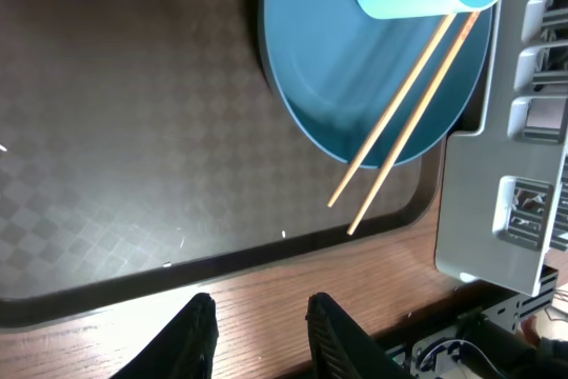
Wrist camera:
### What's the z-distance of the round blue plate located at (341, 56) from the camera? Reply in plain English.
Roughly 27.3 cm.

### What horizontal-and-vertical displacement aligns the gripper with the round blue plate located at (341, 56)? Reply in plain English.
Move 6.7 cm right and 4.8 cm up.

